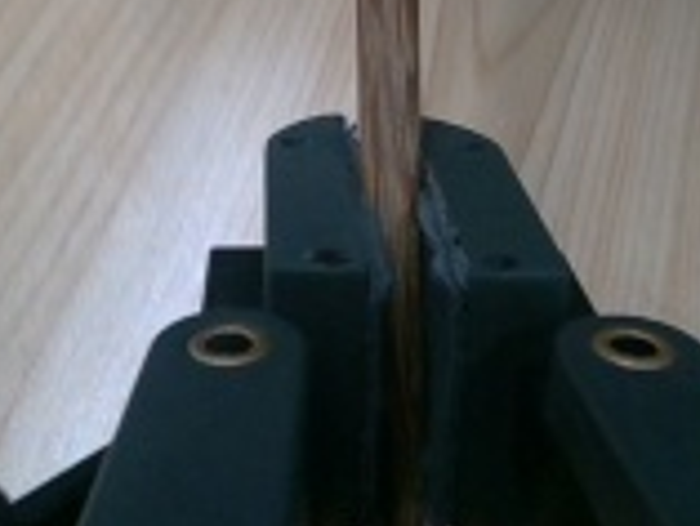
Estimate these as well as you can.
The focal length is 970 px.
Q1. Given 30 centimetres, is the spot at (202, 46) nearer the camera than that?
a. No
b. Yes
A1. b. Yes

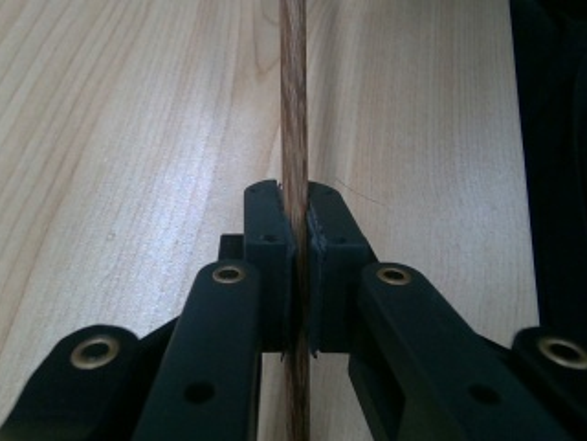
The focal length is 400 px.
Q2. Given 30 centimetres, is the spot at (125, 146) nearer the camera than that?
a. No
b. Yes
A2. b. Yes

